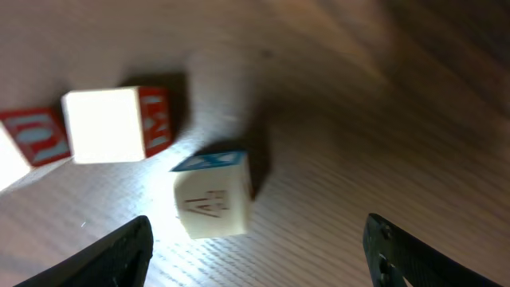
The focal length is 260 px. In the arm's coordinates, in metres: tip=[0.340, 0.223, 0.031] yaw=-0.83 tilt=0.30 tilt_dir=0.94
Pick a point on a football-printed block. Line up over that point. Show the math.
Football-printed block: at (211, 183)
Spot straight below the gripper: (257, 198)
Error right in the picture ≈ -0.017 m
Error up in the picture ≈ 0.017 m
Picture right, in the arm's axes = (cos(yaw), sin(yaw)) = (cos(-0.83), sin(-0.83)) = (0.675, -0.738)
Picture up, in the arm's axes = (-sin(yaw), cos(yaw)) = (0.738, 0.675)
Move = error right × picture right + error up × picture up = -0.017 × (0.675, -0.738) + 0.017 × (0.738, 0.675) = (0.001, 0.024) m
New position = tip + move = (0.340, 0.223) + (0.001, 0.024) = (0.341, 0.247) m
Length of the move = √(0.001² + 0.024²) = 0.024 m
Already lined up (within 0.02 m)? 0.024 ≥ 0.02, so no
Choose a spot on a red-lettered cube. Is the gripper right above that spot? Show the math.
Red-lettered cube: at (117, 119)
Spot straight below the gripper: (257, 198)
Error right in the picture ≈ -0.054 m
Error up in the picture ≈ 0.043 m
Picture right, in the arm's axes = (cos(yaw), sin(yaw)) = (cos(-0.83), sin(-0.83)) = (0.675, -0.738)
Picture up, in the arm's axes = (-sin(yaw), cos(yaw)) = (0.738, 0.675)
Move = error right × picture right + error up × picture up = -0.054 × (0.675, -0.738) + 0.043 × (0.738, 0.675) = (-0.005, 0.069) m
New position = tip + move = (0.340, 0.223) + (-0.005, 0.069) = (0.335, 0.292) m
Length of the move = √((-0.005)² + 0.069²) = 0.069 m
Lined up (within 0.02 m)? 0.069 ≥ 0.02, so no
